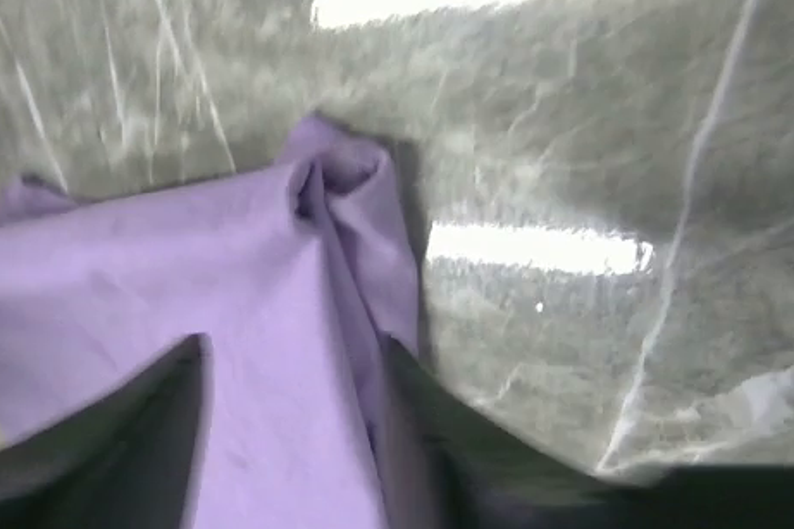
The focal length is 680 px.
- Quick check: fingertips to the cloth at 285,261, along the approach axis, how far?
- 47 millimeters.
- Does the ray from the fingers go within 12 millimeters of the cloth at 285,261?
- No.
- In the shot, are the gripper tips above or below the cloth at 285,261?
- Below.
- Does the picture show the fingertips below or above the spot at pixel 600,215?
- Below.
